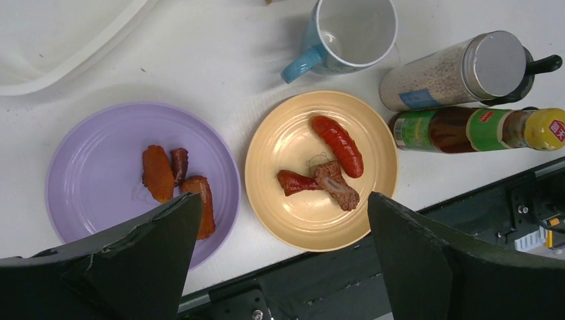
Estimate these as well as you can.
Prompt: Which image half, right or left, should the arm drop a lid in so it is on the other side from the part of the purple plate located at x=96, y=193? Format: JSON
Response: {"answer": "right"}

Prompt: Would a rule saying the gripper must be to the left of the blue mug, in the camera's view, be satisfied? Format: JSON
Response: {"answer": "yes"}

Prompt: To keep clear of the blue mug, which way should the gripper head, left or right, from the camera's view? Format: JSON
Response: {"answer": "left"}

